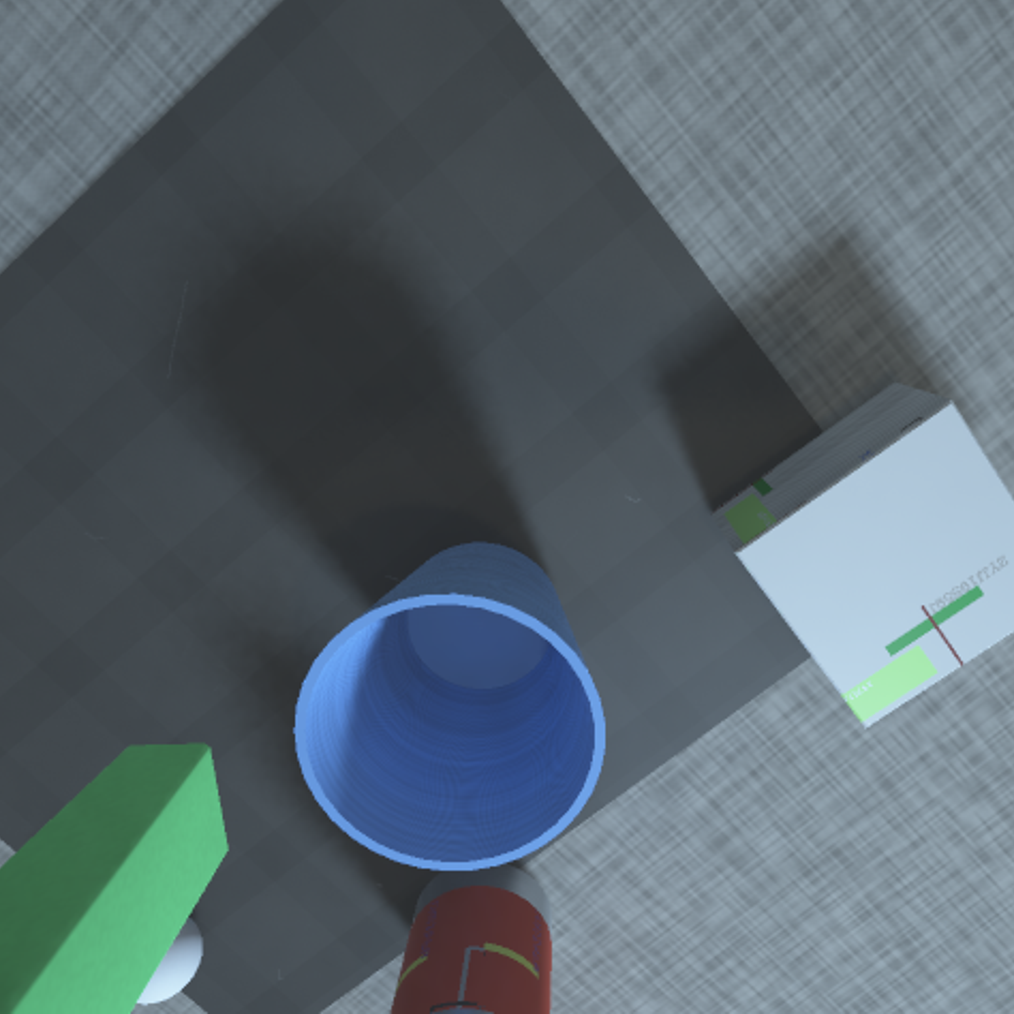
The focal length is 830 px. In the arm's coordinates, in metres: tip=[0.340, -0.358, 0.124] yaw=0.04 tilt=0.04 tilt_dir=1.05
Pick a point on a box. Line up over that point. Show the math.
Box: pixel (893, 548)
Going straight down, the gripper lands at: (603, 435)
Offset right in the picture ≈ 0.090 m
Offset up in the picture ≈ -0.031 m
Picture right, in the arm's axes = (cos(yaw), sin(yaw)) = (cos(0.04), sin(0.04)) = (0.999, 0.040)
Picture up, in the arm's axes = (-sin(yaw), cos(yaw)) = (-0.040, 0.999)
Move = offset right * picture right + offset up * picture up = 0.090 * (0.999, 0.040) + (-0.031) * (-0.040, 0.999) = (0.091, -0.027) m
Target = tip + move = (0.340, -0.358) + (0.091, -0.027) = (0.431, -0.385) m
Length of the move = sqrt(0.091^2 + (-0.027)^2) = 0.095 m
Lined up already (within 0.02 m)? 0.095 >= 0.02, so no
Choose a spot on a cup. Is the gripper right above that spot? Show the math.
Cup: pixel (454, 715)
Going straight down, the gripper lands at: (603, 435)
Offset right in the picture ≈ -0.057 m
Offset up in the picture ≈ -0.099 m
Picture right, in the arm's axes = (cos(yaw), sin(yaw)) = (cos(0.04), sin(0.04)) = (0.999, 0.040)
Picture up, in the arm's axes = (-sin(yaw), cos(yaw)) = (-0.040, 0.999)
Move = offset right * picture right + offset up * picture up = -0.057 * (0.999, 0.040) + (-0.099) * (-0.040, 0.999) = (-0.053, -0.101) m
Target = tip + move = (0.340, -0.358) + (-0.053, -0.101) = (0.287, -0.459) m
Length of the move = sqrt((-0.053)^2 + (-0.101)^2) = 0.114 m
Lined up (within 0.02 m)? 0.114 >= 0.02, so no
